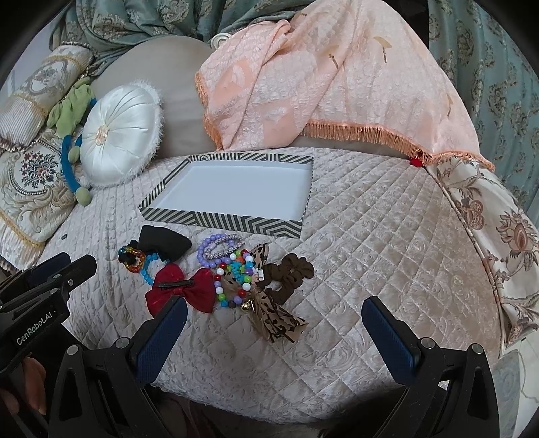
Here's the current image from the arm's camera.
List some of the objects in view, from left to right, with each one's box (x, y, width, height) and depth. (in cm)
1. round white pillow: [80, 82, 82, 105], 45.7 cm
2. striped white box lid: [139, 152, 174, 86], 40.7 cm
3. blue beaded bracelet: [140, 253, 30, 33], 29.9 cm
4. red hair bow: [145, 263, 71, 54], 24.0 cm
5. purple beaded bracelet: [197, 234, 48, 35], 29.5 cm
6. colorful beaded bracelet: [215, 249, 42, 59], 25.6 cm
7. leopard print scarf scrunchie: [221, 243, 87, 100], 20.8 cm
8. brown scrunchie: [257, 253, 58, 52], 26.2 cm

